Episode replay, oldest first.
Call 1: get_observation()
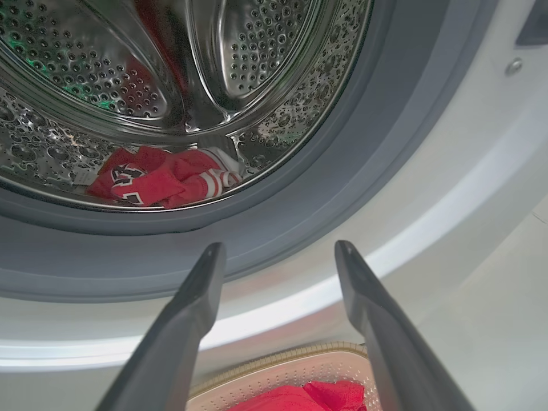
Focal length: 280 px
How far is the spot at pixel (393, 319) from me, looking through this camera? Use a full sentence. The spot at pixel (393, 319) appears at a camera distance of 6.7 centimetres.
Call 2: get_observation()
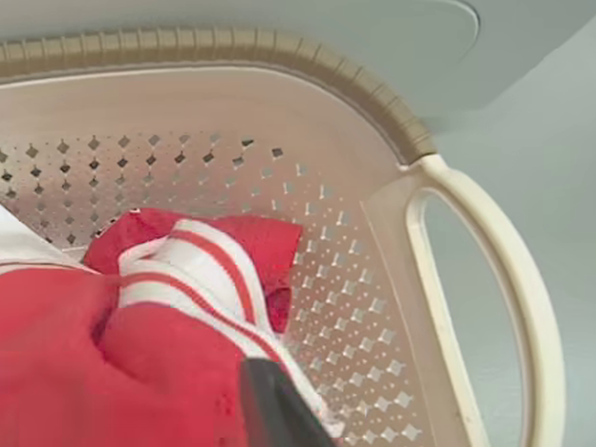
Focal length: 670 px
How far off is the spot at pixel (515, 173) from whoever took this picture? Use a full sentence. The spot at pixel (515, 173) appears at a camera distance of 39.2 centimetres.
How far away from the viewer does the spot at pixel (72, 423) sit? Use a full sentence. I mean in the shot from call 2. Seen from the camera, the spot at pixel (72, 423) lies at a depth of 15.2 centimetres.
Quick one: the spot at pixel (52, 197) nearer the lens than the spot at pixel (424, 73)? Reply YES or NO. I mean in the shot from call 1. NO.
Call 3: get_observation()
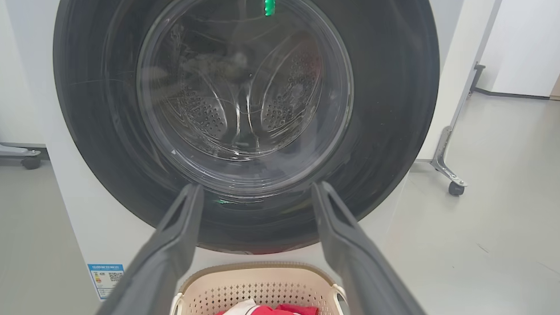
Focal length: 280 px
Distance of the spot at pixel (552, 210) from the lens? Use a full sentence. Measured from the camera, the spot at pixel (552, 210) is 108.4 centimetres away.
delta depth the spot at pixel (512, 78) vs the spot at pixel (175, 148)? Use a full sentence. The depth of the spot at pixel (512, 78) exceeds that of the spot at pixel (175, 148) by 245.2 centimetres.
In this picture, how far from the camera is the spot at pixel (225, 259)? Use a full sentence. From where the picture was taken, the spot at pixel (225, 259) is about 51.3 centimetres away.
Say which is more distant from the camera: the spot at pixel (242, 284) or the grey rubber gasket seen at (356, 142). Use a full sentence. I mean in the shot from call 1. Looking at the spot at pixel (242, 284) and the grey rubber gasket seen at (356, 142), the one further back is the spot at pixel (242, 284).
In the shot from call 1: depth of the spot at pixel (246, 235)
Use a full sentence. The spot at pixel (246, 235) is at a depth of 19.3 centimetres.
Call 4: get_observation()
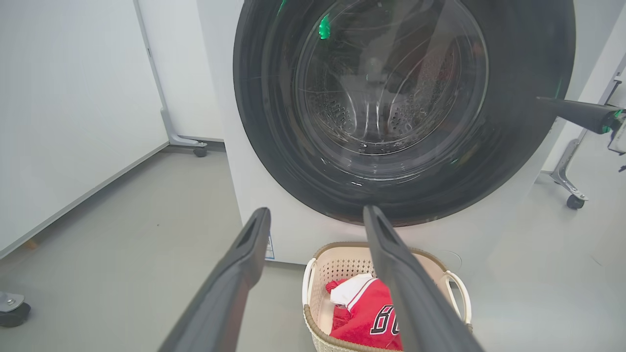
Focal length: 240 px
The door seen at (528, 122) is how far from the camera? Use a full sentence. The depth of the door seen at (528, 122) is 30.4 centimetres.
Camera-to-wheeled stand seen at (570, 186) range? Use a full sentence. The wheeled stand seen at (570, 186) is at a depth of 90.1 centimetres.
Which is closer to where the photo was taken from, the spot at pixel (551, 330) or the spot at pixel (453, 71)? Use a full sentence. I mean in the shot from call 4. Of the spot at pixel (551, 330) and the spot at pixel (453, 71), the camera is closer to the spot at pixel (453, 71).
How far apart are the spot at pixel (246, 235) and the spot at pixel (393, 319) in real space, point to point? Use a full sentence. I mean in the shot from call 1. The distance of the spot at pixel (246, 235) from the spot at pixel (393, 319) is about 13.5 centimetres.
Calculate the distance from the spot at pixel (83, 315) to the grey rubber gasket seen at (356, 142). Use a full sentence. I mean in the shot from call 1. The distance separating the spot at pixel (83, 315) and the grey rubber gasket seen at (356, 142) is roughly 22.6 centimetres.
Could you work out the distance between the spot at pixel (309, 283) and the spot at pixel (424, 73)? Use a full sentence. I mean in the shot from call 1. The distance from the spot at pixel (309, 283) to the spot at pixel (424, 73) is 18.2 centimetres.
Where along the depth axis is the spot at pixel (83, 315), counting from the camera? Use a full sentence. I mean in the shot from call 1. The photo places the spot at pixel (83, 315) at a depth of 20.5 centimetres.
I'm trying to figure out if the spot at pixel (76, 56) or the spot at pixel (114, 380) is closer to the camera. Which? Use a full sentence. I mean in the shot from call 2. From the camera's viewpoint, the closer of the spot at pixel (76, 56) and the spot at pixel (114, 380) is the spot at pixel (114, 380).
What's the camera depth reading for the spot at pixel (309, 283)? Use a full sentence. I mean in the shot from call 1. Seen from the camera, the spot at pixel (309, 283) lies at a depth of 24.7 centimetres.
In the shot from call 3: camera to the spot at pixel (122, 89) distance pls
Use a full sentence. Measured from the camera, the spot at pixel (122, 89) is 35.2 centimetres away.
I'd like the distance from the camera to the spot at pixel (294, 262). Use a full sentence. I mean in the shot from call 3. Relative to the camera, the spot at pixel (294, 262) sits at a depth of 53.9 centimetres.
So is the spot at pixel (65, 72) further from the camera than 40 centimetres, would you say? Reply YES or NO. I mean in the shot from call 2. NO.
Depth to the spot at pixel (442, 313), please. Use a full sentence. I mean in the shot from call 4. The range from the camera to the spot at pixel (442, 313) is 5.8 centimetres.
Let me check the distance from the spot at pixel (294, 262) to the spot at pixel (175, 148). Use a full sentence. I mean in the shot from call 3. The distance from the spot at pixel (294, 262) to the spot at pixel (175, 148) is 30.2 centimetres.
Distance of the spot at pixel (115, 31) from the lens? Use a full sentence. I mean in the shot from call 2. The spot at pixel (115, 31) lies at roughly 19.7 centimetres from the camera.
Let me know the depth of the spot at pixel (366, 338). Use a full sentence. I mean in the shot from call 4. The spot at pixel (366, 338) appears at a camera distance of 37.9 centimetres.
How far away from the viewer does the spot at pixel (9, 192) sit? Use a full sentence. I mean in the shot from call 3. The camera's distance to the spot at pixel (9, 192) comes out to 80.7 centimetres.
